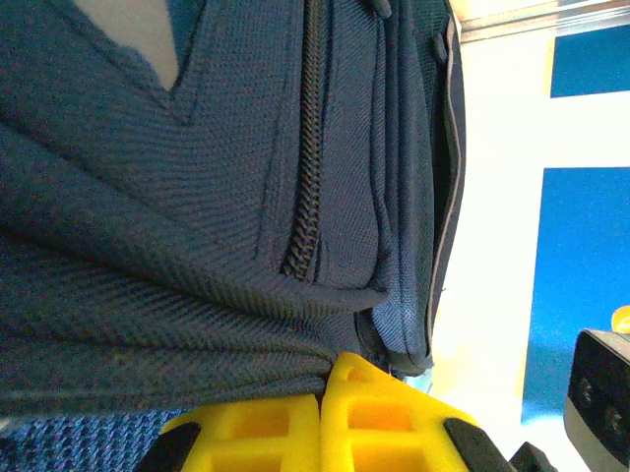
Input: How far is the spot at <597, 72> from where the picture was taken, in inches? Just the number.
Output: 22.7
Input: How far is the spot at <515, 359> from where the picture was taken, in inches? Just the number.
Output: 24.4
Input: How far is the spot at <327, 414> from where the picture was taken, in inches? Just the number.
Output: 2.6
Input: How far is the spot at <460, 227> from where the picture was taken, in inches? Just the number.
Output: 26.5
Input: How far is the spot at <157, 150> from where the picture was taken, in inches? Just the number.
Output: 3.2
Input: How far is the spot at <569, 206> from where the picture was taken, in inches? Just the number.
Output: 23.2
Input: Q: distance between the spot at <460, 227> and the spot at <515, 359>, in inches? Just the number.
Output: 9.1
